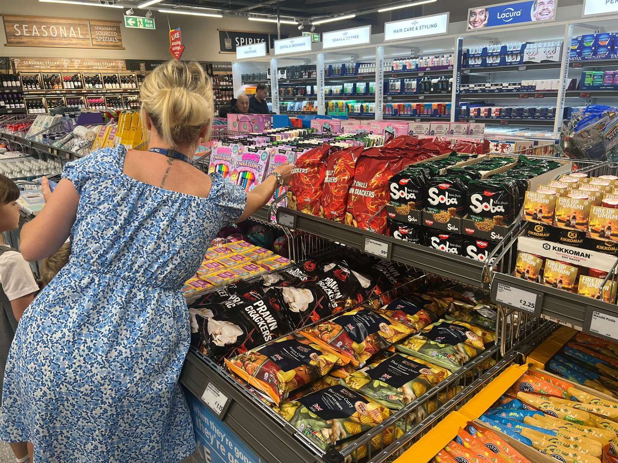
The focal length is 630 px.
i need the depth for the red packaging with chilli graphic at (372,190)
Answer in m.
1.67
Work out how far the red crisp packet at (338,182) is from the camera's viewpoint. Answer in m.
1.78
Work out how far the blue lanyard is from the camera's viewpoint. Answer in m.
1.50
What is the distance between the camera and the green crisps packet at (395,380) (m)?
1.48
